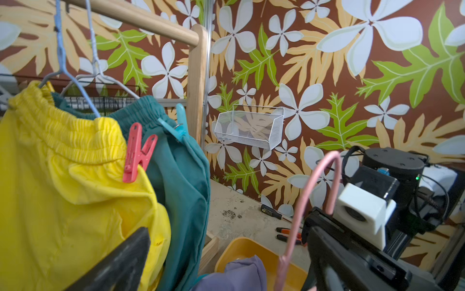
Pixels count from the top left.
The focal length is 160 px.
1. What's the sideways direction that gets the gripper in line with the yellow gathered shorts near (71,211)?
left
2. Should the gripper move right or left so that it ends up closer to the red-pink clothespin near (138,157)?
left
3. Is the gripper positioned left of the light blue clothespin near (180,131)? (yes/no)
No
